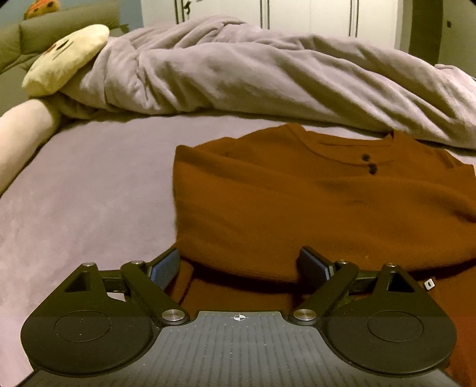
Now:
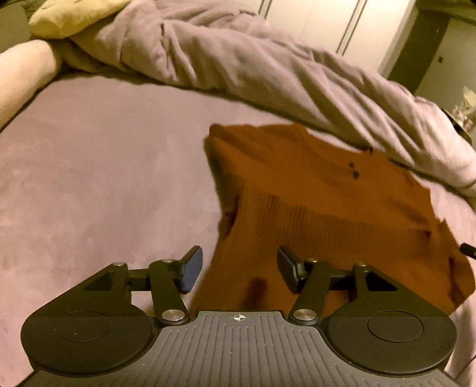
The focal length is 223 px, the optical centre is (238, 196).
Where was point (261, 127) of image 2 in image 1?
[243, 136]
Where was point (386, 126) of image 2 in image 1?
[404, 100]
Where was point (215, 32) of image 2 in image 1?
[189, 49]
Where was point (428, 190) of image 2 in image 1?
[472, 167]
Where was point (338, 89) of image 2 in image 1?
[335, 71]
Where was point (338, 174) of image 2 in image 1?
[346, 173]
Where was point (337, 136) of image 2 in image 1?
[346, 126]
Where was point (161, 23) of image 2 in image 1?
[135, 56]
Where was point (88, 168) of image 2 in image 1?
[65, 214]
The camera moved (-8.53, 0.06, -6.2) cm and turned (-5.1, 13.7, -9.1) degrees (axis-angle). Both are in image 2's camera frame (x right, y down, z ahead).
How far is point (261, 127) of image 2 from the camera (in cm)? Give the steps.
Match in image 1: (243, 136)
Lens distortion: small
With the camera's turn undone = (243, 136) rotated by (5.1, -13.7, 9.1) degrees = (200, 110)
Disparity in x = 200 - 261 = -61 px
Pixels from centre = 200 - 238 = -38 px
Depth = (focal length × move right - pixels from centre × move ahead) / disparity = (223 × (-8.53) - (-38) × (-6.2)) / (-61) = (-1902.19 - 235.6) / (-61) = -2137.79 / (-61) = 35.0 cm
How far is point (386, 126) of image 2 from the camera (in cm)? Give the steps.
Match in image 1: (404, 100)
Lens distortion: too large to triangulate
Estimated depth ≈ 40.3 cm
